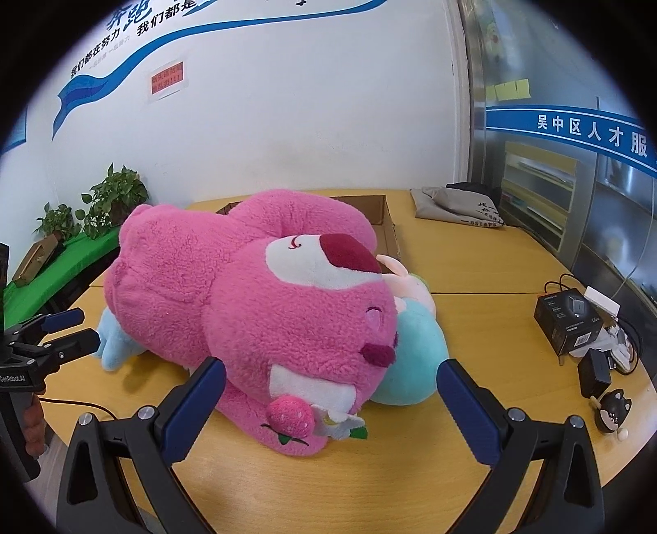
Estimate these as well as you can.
- nearer item, the spot at (472,470) vs the spot at (183,421): The spot at (183,421)
- the spot at (153,171) depth from viewpoint: 42.2 in
- the spot at (470,261) vs the spot at (276,294) farther: The spot at (470,261)
